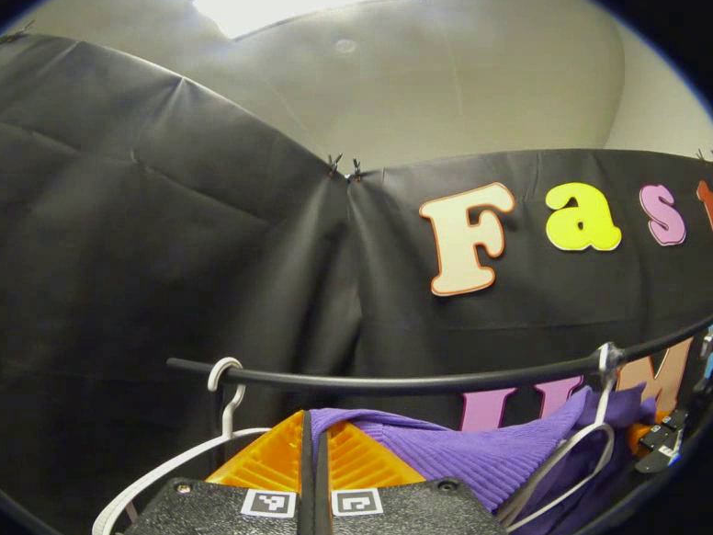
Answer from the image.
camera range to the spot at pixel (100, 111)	29.3 cm
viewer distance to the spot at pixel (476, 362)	60.5 cm
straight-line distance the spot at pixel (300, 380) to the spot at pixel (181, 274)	32.4 cm
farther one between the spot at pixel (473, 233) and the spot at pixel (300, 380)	The spot at pixel (473, 233)
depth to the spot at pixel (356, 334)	75.0 cm
